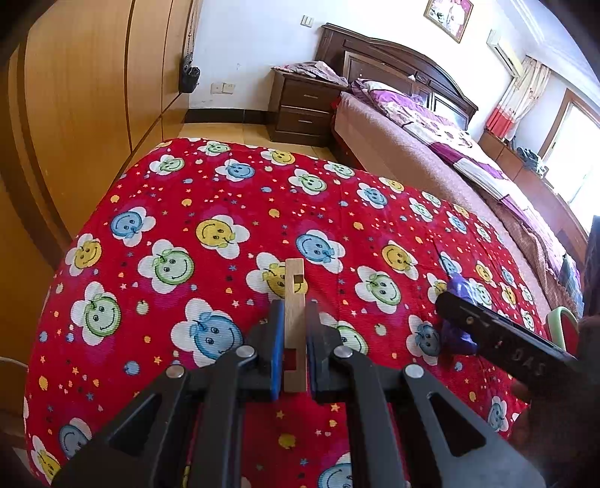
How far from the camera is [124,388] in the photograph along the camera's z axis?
0.248 ft

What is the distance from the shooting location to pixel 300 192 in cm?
21.0

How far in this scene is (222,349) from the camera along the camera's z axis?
10.8cm

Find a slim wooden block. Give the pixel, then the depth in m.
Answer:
[294, 300], 0.120 m

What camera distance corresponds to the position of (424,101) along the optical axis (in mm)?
1597

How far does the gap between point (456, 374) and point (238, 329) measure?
0.524 ft

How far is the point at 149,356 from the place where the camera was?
0.092m

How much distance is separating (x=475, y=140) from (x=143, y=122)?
3557mm

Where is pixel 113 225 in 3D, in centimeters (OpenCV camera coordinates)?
(-14.1, -1.8, 13.5)

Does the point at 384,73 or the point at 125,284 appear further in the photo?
the point at 384,73

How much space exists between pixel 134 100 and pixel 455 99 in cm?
279.7

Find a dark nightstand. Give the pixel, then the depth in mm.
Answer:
[304, 105], 1325 mm

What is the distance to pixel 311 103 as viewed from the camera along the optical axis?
4.330ft

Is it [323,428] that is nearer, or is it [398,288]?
[323,428]

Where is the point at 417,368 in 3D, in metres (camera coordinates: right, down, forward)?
(0.042, 0.042, 0.064)

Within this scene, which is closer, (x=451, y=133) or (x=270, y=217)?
(x=270, y=217)

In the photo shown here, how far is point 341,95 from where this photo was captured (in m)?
1.301

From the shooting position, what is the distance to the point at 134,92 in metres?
0.433

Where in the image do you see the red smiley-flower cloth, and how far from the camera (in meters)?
(188, 195), 0.175 meters

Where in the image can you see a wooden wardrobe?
(75, 94)

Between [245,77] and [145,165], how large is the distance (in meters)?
1.642
